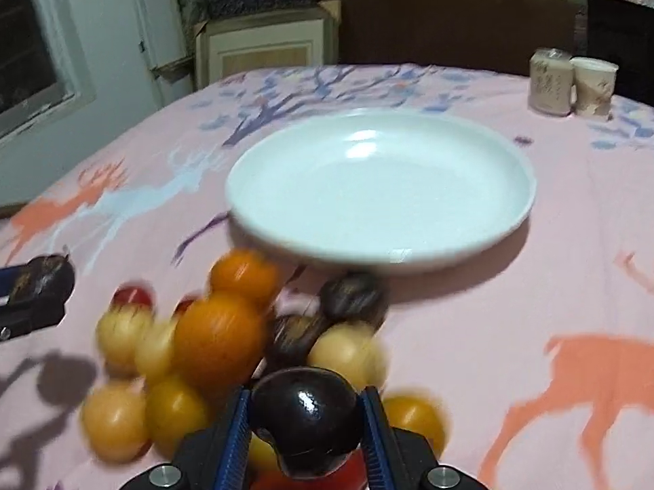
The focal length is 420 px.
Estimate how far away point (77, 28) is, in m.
1.119
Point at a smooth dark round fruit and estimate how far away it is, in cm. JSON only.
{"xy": [306, 420], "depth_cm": 10.5}
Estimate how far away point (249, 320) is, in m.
0.194
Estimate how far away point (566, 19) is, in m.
0.922
